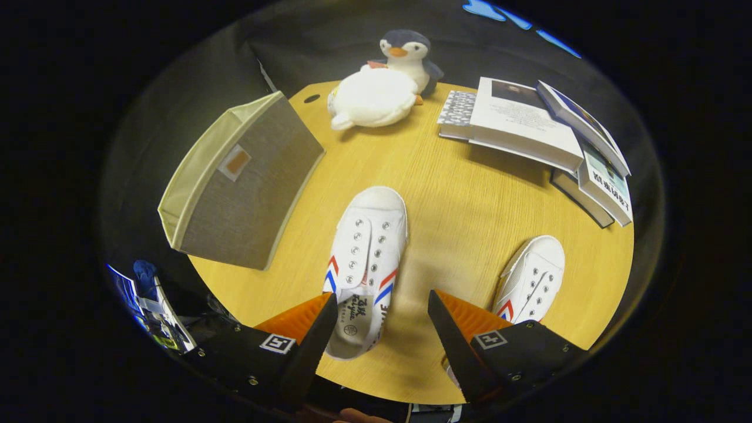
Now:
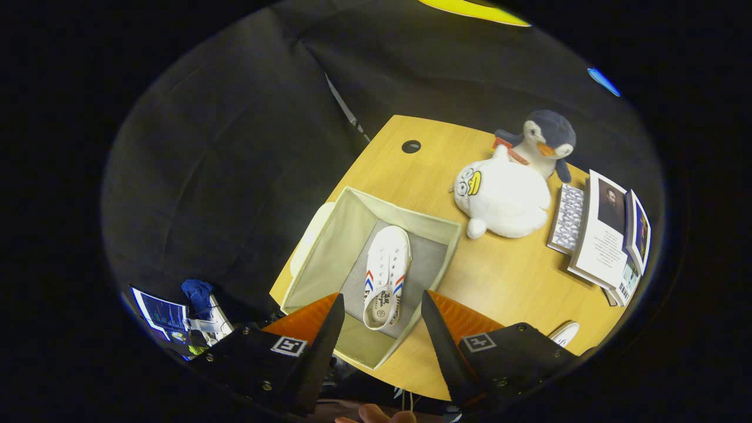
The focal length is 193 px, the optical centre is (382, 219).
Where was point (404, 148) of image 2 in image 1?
[306, 100]
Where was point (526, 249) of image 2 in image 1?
[411, 143]
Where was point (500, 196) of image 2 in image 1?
[355, 89]
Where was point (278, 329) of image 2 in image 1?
on the gripper
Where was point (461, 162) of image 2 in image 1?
hidden
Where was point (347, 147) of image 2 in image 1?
hidden
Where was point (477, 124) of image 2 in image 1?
hidden
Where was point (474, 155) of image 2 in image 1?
hidden
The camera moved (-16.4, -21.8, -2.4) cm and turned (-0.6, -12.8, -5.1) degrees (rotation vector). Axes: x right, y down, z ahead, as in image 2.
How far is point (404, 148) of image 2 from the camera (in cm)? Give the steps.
Same point in image 1: (306, 100)
Lens distortion: too large to triangulate
Estimated depth ≈ 53.9 cm
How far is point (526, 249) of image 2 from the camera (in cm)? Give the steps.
Same point in image 1: (411, 143)
Lens distortion: too large to triangulate
Estimated depth ≈ 31.1 cm
